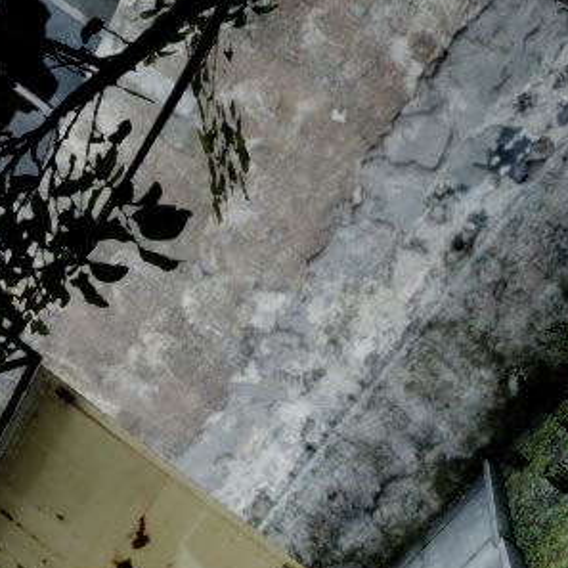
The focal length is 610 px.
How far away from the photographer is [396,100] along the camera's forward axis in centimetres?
574

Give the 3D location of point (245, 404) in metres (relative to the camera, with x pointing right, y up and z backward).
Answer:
(-0.40, -1.28, -6.23)

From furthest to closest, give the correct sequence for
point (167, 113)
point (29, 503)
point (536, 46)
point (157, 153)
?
point (29, 503)
point (157, 153)
point (536, 46)
point (167, 113)

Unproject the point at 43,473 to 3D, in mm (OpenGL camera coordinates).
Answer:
(-2850, -2244, -6809)

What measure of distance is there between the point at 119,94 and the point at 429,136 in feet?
9.74

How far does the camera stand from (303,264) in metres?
6.01

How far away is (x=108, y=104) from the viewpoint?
20.8ft

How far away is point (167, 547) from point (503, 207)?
493 cm

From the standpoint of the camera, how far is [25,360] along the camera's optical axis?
21.1 ft

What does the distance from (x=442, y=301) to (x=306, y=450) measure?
6.50ft

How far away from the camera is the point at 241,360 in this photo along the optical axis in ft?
20.3

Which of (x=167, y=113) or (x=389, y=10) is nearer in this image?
(x=167, y=113)

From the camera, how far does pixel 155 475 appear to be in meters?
6.48

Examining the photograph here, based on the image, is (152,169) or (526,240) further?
(152,169)

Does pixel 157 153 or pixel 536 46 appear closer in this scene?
pixel 536 46

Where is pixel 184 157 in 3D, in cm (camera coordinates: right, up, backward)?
(-97, 116, -620)

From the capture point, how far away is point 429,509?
5869 mm

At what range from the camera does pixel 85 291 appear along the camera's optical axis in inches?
144

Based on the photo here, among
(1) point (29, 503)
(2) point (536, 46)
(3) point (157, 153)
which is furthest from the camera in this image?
(1) point (29, 503)

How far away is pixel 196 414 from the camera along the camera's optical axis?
20.8 ft

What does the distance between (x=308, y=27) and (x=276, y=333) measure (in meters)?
2.71

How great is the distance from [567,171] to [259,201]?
265 cm

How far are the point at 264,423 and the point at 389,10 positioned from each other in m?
3.86
